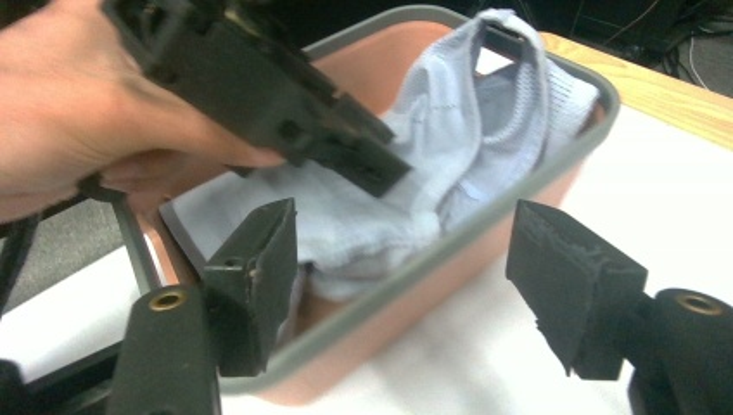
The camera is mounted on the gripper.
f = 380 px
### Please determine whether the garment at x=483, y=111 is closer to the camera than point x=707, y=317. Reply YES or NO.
NO

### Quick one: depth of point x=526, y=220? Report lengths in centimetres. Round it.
I'd estimate 9 cm.

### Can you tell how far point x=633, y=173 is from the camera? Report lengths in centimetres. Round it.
Close to 28 cm.

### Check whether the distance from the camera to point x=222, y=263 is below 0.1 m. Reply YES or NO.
YES

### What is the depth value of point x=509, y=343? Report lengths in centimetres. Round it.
22 cm or so.

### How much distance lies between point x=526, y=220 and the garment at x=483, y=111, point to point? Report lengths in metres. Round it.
~0.18 m

